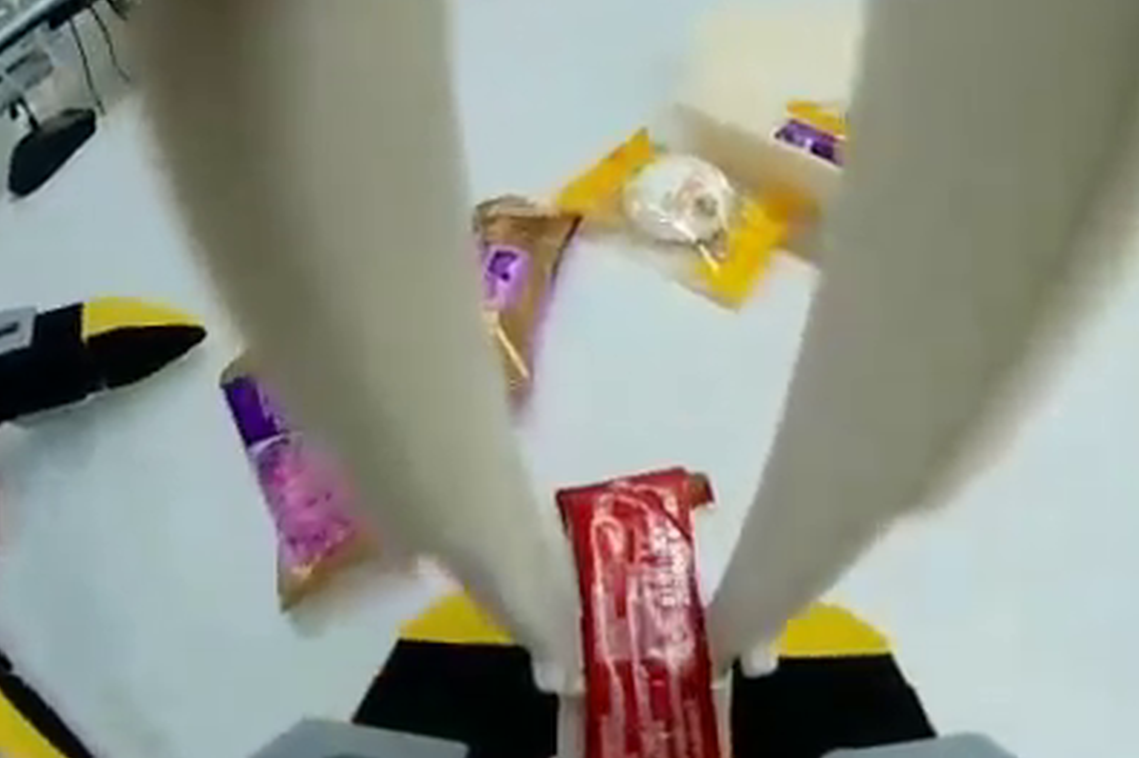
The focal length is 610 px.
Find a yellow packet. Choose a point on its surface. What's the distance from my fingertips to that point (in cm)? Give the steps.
Where the fingertips would meet: pixel (685, 571), depth ≈ 12.8 cm
Yellow packet: pixel (656, 194), depth ≈ 20.4 cm
Forward = object depth - fingertip depth = 20.4 - 12.8 = 7.6 cm
Right of the fingertips ≈ -0.4 cm
Down from the fingertips ≈ -9.9 cm
Total distance = √(forward² + right² + down²) = √(7.6² + (-0.4)² + (-9.9)²) = 12.5 cm
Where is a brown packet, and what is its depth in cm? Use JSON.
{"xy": [523, 237], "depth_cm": 19.5}
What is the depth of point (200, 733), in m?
0.096
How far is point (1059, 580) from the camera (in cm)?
12.4
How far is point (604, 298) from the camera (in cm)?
19.5
